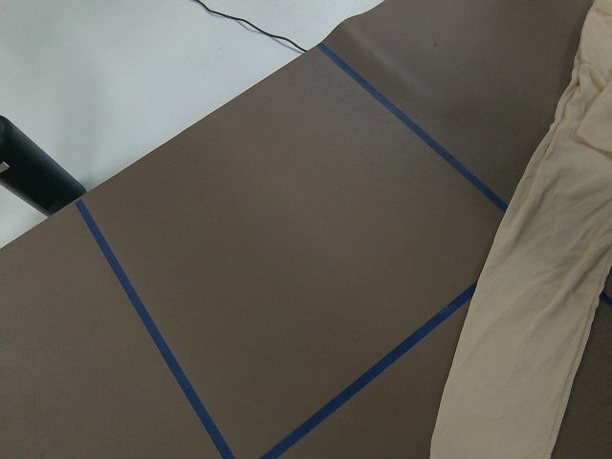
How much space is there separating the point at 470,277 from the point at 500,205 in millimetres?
98

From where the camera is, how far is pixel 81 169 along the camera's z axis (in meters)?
0.728

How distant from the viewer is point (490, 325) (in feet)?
1.509

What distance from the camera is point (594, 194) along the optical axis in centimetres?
50.6

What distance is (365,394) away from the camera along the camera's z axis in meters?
0.448

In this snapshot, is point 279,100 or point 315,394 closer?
point 315,394

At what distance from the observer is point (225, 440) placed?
44.4cm

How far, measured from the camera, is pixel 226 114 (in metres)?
0.614

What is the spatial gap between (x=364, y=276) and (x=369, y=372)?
103 millimetres

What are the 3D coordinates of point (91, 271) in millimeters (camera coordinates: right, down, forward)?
(-260, 47, 537)

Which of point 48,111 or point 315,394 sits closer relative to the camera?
point 315,394

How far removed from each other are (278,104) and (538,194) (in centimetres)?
34.7

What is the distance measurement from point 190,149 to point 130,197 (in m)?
0.100

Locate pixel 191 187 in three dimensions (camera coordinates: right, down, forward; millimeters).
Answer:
(-147, -57, 570)

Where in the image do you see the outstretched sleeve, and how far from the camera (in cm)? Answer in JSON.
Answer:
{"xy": [535, 287], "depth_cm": 47.1}

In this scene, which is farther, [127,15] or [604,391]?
[127,15]

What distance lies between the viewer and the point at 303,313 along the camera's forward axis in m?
0.488

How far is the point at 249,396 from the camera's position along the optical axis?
0.459 m
